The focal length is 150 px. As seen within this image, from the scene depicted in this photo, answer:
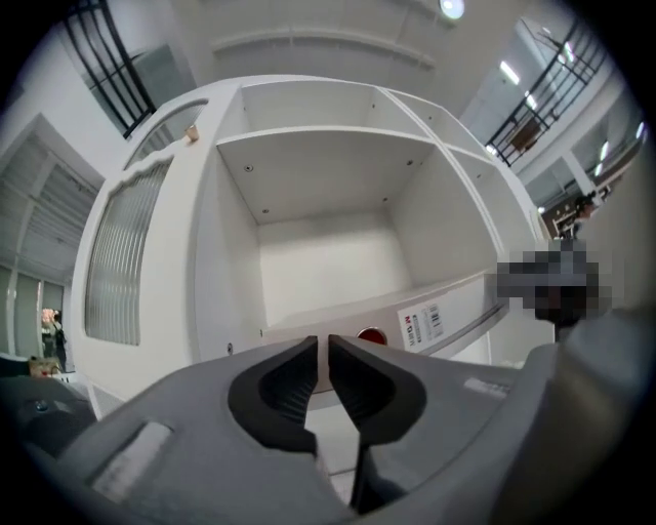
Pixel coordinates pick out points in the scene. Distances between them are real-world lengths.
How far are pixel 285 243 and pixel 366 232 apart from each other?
0.741 ft

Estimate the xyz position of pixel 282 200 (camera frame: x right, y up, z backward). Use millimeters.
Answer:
(-100, 137, -328)

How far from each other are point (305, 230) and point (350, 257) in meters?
0.139

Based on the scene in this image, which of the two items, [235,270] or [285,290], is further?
[285,290]

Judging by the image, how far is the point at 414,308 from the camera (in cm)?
12.7

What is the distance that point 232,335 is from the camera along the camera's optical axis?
6.36 inches

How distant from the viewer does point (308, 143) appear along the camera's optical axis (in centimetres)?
20.9

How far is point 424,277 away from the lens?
0.353m

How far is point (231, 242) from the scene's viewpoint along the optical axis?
0.213 m

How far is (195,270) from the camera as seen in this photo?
0.118 metres

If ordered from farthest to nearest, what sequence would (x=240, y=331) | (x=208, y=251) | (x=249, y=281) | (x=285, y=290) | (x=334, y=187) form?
(x=285, y=290) > (x=334, y=187) > (x=249, y=281) > (x=240, y=331) > (x=208, y=251)

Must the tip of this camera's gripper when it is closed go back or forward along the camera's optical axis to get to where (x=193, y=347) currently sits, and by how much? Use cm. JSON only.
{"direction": "back", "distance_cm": 1.9}

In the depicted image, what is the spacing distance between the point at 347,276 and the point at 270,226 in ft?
0.810

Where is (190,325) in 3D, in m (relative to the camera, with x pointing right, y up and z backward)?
(-0.111, -0.052, -0.096)

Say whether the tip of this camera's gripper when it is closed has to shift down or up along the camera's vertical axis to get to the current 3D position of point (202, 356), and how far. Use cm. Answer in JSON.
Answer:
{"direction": "down", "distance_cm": 2.8}

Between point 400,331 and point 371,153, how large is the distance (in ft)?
0.956

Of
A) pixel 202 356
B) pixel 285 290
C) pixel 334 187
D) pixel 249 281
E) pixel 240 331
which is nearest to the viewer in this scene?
pixel 202 356

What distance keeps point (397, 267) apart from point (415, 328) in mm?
312

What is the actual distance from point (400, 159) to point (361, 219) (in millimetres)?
198

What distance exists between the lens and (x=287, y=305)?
0.351 metres

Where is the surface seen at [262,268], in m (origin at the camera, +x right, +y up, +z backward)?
(-0.159, -0.018, -0.369)

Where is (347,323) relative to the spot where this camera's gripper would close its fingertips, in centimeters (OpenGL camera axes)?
(1.0, 0.0, -1.6)

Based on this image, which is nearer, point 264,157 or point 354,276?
point 264,157

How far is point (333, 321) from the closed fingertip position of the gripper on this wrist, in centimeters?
1.5

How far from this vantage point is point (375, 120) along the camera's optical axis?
0.379 m

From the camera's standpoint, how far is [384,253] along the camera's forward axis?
1.365 ft

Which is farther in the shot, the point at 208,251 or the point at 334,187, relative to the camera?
the point at 334,187
